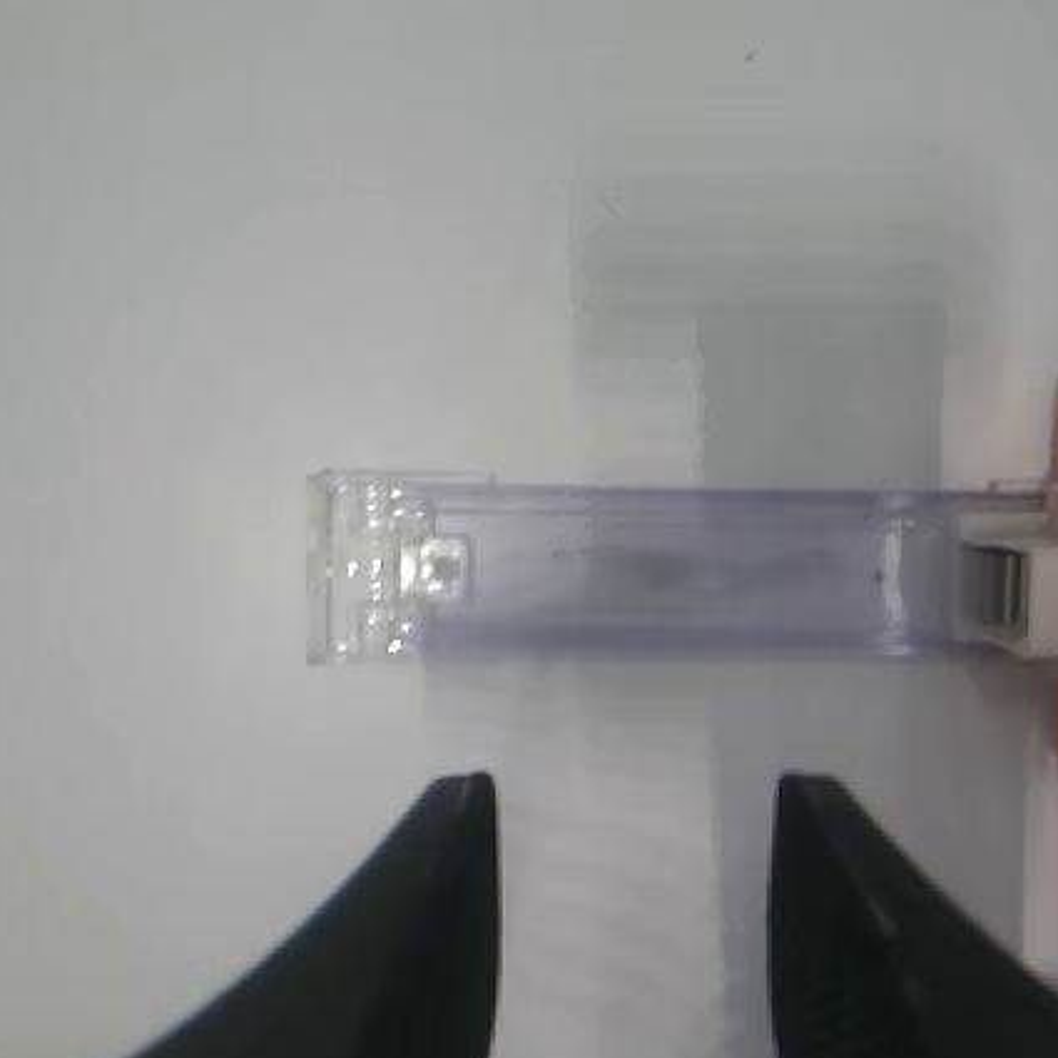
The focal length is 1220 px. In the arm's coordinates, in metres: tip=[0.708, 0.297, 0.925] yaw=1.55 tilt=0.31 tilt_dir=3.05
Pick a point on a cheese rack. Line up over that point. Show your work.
Cheese rack: pixel (650, 566)
Spot straight below the gripper: (610, 637)
Gap right in the image ≈ 0.009 m
Gap up in the image ≈ 0.014 m
Image right, in the arm's axes = (cos(yaw), sin(yaw)) = (cos(1.55), sin(1.55)) = (0.021, 1.000)
Image up, in the arm's axes = (-sin(yaw), cos(yaw)) = (-1.000, 0.021)
Move = gap right × image right + gap up × image up = 0.009 × (0.021, 1.000) + 0.014 × (-1.000, 0.021) = (-0.014, 0.009) m
Goal = tip + move = (0.708, 0.297) + (-0.014, 0.009) = (0.694, 0.306) m
Distance to move = √((-0.014)² + 0.009²) = 0.017 m
Lined up before moving (within 0.02 m)? 0.017 < 0.02, so yes
